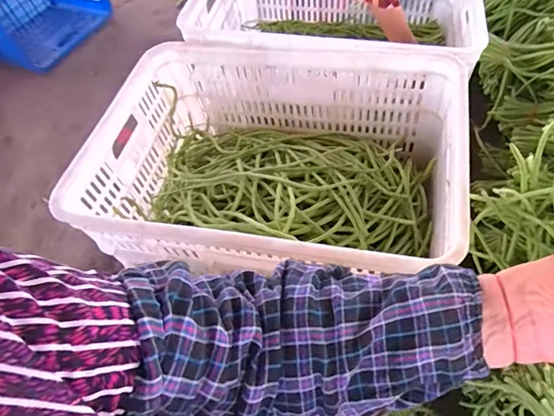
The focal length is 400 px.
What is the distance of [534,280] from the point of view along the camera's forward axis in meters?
0.25

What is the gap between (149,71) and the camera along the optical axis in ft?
2.68

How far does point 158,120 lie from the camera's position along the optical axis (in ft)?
2.80

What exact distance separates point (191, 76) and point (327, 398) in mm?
744

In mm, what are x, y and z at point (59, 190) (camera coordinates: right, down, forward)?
(-335, -28, 642)

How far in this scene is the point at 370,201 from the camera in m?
0.76

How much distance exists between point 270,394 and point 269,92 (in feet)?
2.25

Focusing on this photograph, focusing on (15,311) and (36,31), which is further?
(36,31)

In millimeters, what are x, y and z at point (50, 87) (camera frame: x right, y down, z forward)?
(-765, -412, 1394)

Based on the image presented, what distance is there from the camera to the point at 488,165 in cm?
80.8

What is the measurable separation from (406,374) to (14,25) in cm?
178.9

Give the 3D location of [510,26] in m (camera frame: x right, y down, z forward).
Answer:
(0.556, -0.431, 0.896)

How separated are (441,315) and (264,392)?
126 mm

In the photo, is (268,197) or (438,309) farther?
(268,197)

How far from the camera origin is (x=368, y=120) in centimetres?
85.3

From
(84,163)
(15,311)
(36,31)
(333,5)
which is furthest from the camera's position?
(36,31)

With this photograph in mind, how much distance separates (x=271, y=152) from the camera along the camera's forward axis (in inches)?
32.48

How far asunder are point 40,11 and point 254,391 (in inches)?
69.09

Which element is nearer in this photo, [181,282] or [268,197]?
[181,282]

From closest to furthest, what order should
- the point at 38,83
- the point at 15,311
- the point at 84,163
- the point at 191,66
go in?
the point at 15,311 → the point at 84,163 → the point at 191,66 → the point at 38,83

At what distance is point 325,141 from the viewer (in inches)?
34.38

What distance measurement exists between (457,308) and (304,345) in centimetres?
10.4

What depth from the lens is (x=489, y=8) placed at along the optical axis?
928 mm
